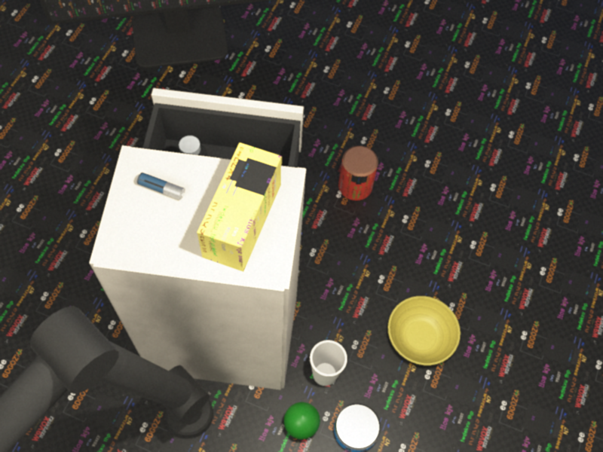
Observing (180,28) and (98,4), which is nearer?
(98,4)

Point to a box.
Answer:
(240,207)

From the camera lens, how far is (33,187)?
1.61 meters

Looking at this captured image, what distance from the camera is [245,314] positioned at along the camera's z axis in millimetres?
1072

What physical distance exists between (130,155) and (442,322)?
29.01 inches

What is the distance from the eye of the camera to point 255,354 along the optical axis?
124.1 centimetres

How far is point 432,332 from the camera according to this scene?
1484mm

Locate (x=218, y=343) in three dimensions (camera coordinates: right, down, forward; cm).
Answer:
(-13.4, 19.2, 121.4)

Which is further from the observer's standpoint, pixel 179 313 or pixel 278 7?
pixel 278 7

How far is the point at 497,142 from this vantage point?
1.70 meters

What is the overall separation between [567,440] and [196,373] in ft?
2.33

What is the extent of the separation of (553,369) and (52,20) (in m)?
1.31

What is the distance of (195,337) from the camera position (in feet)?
3.94

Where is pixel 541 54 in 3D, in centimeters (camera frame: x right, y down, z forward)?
(58.6, -41.9, 181.9)

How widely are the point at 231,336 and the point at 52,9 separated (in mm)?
924

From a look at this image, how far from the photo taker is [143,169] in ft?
3.44

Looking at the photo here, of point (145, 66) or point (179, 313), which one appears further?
point (145, 66)

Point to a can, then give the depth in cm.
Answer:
(356, 428), 136.4 cm

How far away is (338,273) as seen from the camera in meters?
1.54
